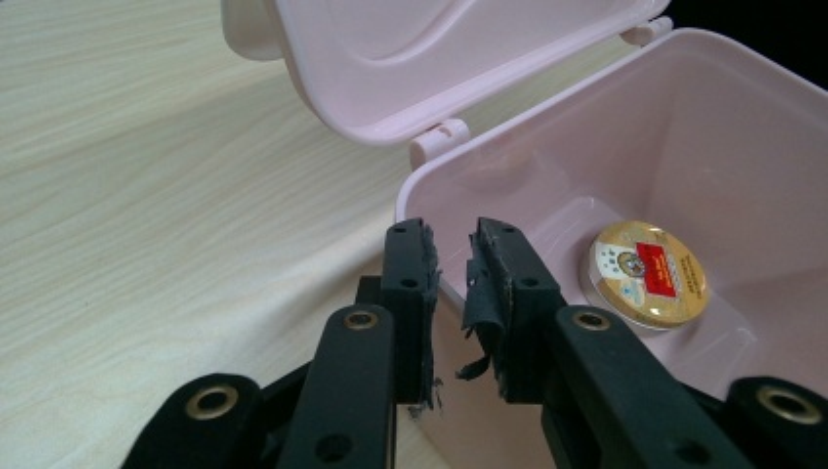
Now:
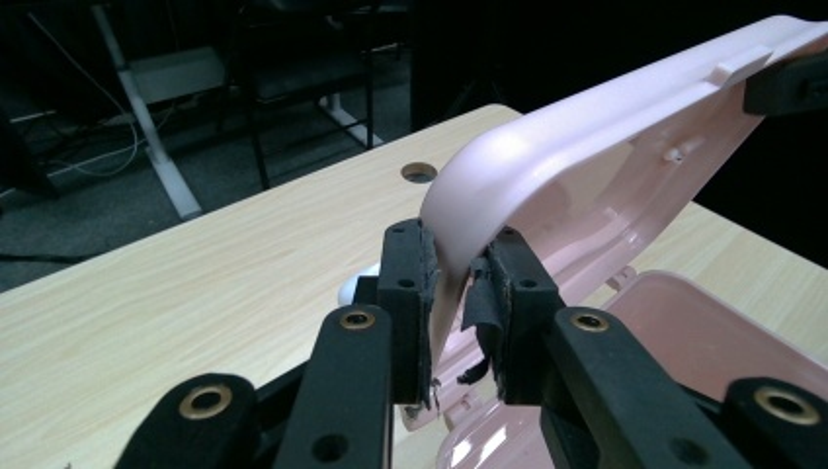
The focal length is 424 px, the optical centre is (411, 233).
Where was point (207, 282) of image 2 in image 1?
[62, 65]
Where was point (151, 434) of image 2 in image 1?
on the gripper
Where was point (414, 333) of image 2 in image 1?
on the gripper
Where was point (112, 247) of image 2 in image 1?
out of view
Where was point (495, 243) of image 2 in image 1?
on the gripper
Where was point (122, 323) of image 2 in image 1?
out of view
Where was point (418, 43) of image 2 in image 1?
out of view
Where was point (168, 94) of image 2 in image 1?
out of view
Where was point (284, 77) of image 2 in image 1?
out of view
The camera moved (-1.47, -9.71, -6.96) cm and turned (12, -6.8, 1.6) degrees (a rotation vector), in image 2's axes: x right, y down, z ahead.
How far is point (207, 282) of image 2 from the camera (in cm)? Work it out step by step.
In image 1: (62, 65)
Lens distortion: small
Corrected for the turn = (62, 65) rotated by (-12, 6.8, -1.6) degrees = (152, 178)
Shift in y = 178 − 282 = -104 px
Pixels from centre = 178 − 233 = -55 px
Depth = (focal length × move down − pixels from centre × move ahead) ÷ shift = (424 × (-9.71) − (-55) × (-6.96)) ÷ (-104) = (-4117.04 − 382.8) ÷ (-104) = -4499.84 ÷ (-104) = 43.3 cm
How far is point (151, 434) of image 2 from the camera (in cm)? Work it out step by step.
In image 1: it moves with the camera, so can't triangulate
Estimated depth ≈ 5.2 cm
